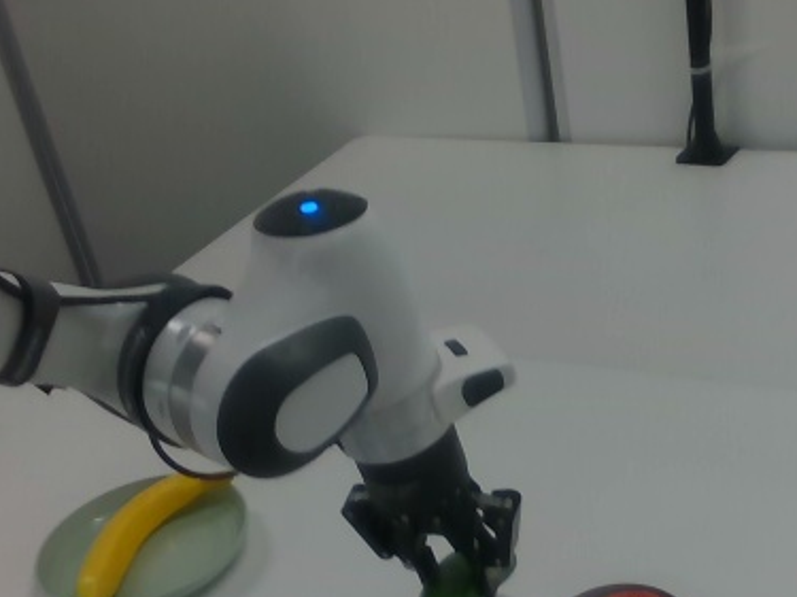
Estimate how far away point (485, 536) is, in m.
0.971
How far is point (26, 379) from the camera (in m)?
0.753
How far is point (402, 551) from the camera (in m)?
0.979
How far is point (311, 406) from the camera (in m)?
0.757
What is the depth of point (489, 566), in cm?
97.1
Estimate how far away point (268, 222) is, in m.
0.769
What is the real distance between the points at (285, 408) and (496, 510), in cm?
22.8
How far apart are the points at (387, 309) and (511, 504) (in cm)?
19.6
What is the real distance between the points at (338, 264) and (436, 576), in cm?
33.4
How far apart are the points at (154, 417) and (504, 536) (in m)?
0.273
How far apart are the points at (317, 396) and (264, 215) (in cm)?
11.7
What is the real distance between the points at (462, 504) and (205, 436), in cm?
22.9
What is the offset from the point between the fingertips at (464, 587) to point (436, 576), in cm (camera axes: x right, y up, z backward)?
-2.2, 0.8, -0.5
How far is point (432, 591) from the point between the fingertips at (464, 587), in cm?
2.5
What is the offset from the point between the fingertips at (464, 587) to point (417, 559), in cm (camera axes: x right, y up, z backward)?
-3.5, 2.4, 2.5
